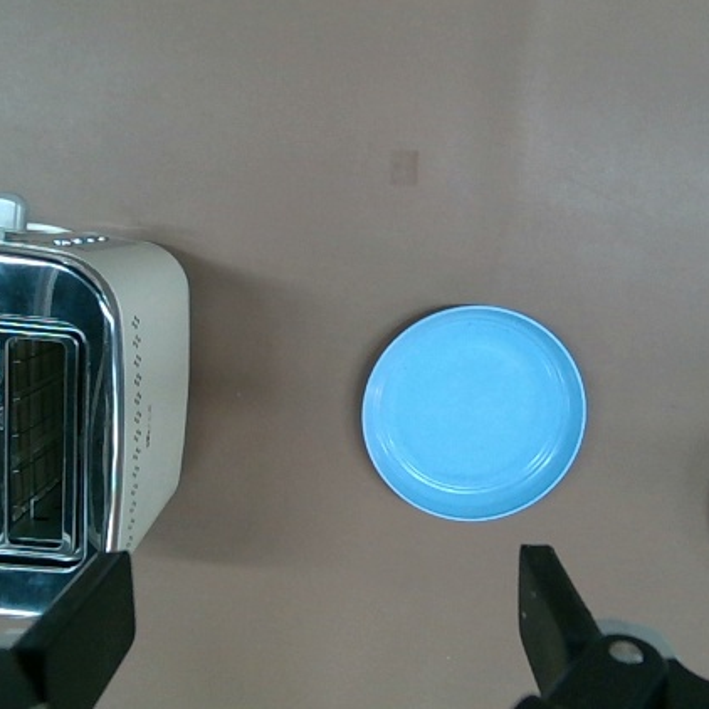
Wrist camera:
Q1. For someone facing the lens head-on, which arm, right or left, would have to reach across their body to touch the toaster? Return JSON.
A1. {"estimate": "left"}

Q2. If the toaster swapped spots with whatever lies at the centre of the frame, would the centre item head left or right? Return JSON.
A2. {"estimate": "left"}

